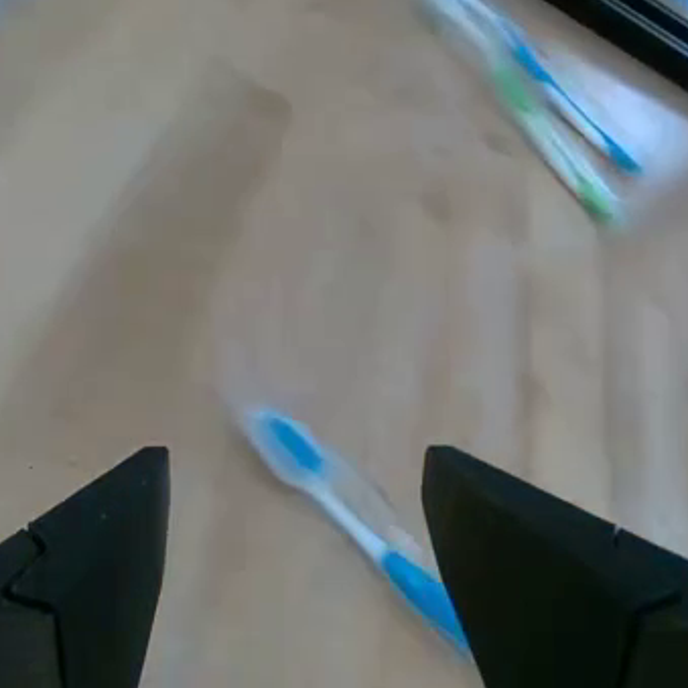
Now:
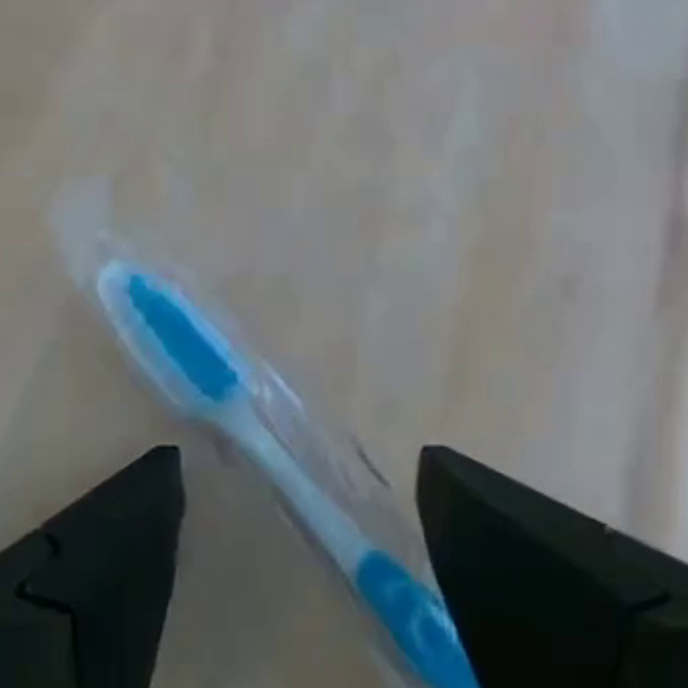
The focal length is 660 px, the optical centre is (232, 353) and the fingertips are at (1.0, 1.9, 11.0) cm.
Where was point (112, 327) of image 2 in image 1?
[255, 446]
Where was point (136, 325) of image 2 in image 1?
[270, 439]
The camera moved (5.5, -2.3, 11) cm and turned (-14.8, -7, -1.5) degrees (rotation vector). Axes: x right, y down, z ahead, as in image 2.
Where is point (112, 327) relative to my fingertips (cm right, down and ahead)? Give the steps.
In image 1: (255, 446)
Lens distortion: small
Without the rotation = (255, 446) rotated by (14.8, 7, 1.5) degrees = (337, 276)
Shift in x = 337 - 112 = 225 px
Pixels from centre = 337 - 232 = 105 px
Depth = (focal length · move right - pixels from centre · move ahead) / shift = (660 · 5.5 - 105 · 11) / 225 = (3630 - 1155) / 225 = 2475 / 225 = 11.0 cm
Right of the camera = (x - centre x) · depth / focal length = (112 - 232) · 11.0 / 660 = -2.0 cm
Down from the camera = (y - centre y) · depth / focal length = (327 - 353) · 11.0 / 660 = -0.4 cm
From the fingertips = (right, down, depth) - fingertips = (-2.0, -0.4, 11.0) - (1.0, 1.9, 11.0) = (-3.0, -2.3, 0.0) cm
If I closed now, would that point be between the fingertips? no
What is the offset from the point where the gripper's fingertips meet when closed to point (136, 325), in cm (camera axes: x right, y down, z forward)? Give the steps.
In image 1: (270, 439)
Lens distortion: small
Without the rotation = (270, 439) rotated by (14.8, 7, 1.5) degrees = (352, 269)
Shift in x = 352 - 136 = 216 px
Pixels from centre = 352 - 232 = 120 px
Depth = (focal length · move right - pixels from centre · move ahead) / shift = (660 · 5.5 - 120 · 11) / 216 = (3630 - 1320) / 216 = 2310 / 216 = 10.7 cm
Right of the camera = (x - centre x) · depth / focal length = (136 - 232) · 10.7 / 660 = -1.6 cm
Down from the camera = (y - centre y) · depth / focal length = (325 - 353) · 10.7 / 660 = -0.5 cm
From the fingertips = (right, down, depth) - fingertips = (-1.6, -0.5, 10.7) - (1.0, 1.9, 11.0) = (-2.6, -2.4, -0.3) cm
If I closed now, would that point be between the fingertips? no
